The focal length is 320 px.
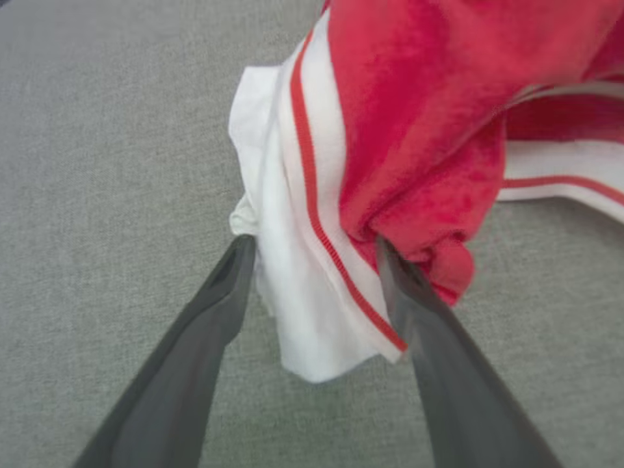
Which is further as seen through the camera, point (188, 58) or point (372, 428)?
point (188, 58)

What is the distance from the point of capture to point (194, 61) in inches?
6.11

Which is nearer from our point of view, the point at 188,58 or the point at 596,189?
the point at 596,189

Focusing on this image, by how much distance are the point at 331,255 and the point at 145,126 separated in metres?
0.11

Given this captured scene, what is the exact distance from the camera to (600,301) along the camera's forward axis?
3.98 inches

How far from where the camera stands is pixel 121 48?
0.17m

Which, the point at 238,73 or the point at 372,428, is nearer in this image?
the point at 372,428

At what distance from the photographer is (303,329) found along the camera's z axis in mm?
107

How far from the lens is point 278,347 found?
0.11 metres

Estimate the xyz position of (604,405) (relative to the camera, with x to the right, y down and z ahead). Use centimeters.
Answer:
(9.0, 5.3, 9.6)

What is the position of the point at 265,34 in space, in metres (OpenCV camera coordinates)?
(-0.023, -0.099, 0.151)

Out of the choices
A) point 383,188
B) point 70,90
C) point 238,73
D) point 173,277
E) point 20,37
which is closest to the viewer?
point 383,188

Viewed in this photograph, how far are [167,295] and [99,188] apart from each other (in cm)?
6.6

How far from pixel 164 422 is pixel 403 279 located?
63mm

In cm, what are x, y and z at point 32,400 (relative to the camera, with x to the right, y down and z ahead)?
(-11.7, 7.0, 12.6)

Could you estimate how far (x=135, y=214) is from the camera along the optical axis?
138 mm

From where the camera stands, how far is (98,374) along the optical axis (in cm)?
12.3

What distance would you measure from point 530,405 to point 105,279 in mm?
164

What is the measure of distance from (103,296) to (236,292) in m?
0.09

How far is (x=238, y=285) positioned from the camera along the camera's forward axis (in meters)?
0.08

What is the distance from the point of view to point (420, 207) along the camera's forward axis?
101 millimetres

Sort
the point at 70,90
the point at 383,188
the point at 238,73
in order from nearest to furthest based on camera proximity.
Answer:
1. the point at 383,188
2. the point at 238,73
3. the point at 70,90

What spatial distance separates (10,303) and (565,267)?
0.749 feet
